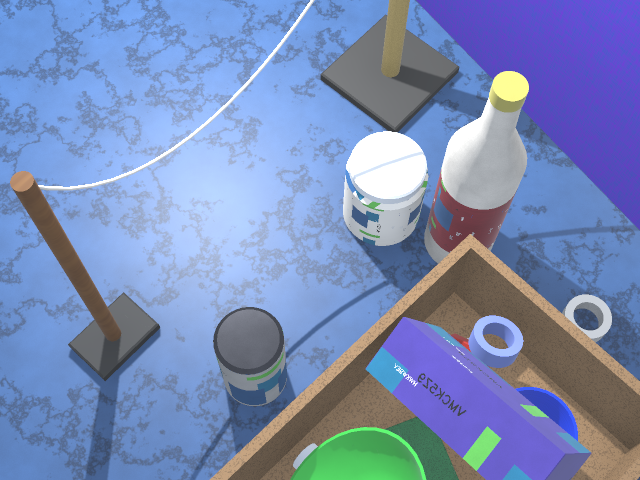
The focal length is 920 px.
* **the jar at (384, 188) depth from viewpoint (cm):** 92.9
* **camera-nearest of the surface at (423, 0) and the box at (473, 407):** box at (473, 407)
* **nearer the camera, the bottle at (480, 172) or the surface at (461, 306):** bottle at (480, 172)
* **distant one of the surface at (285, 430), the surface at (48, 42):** surface at (48, 42)
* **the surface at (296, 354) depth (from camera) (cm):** 97.3
